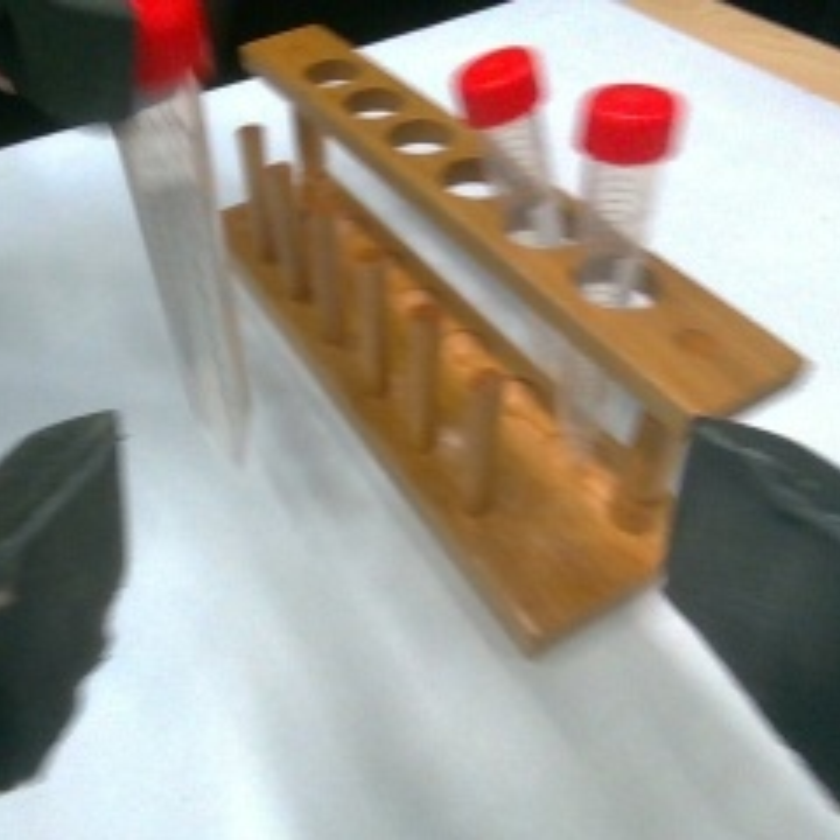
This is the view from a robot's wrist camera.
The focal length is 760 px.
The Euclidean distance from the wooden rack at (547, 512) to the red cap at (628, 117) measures 118 mm.
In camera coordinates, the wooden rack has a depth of 234 mm.
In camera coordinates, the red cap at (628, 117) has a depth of 162 mm.
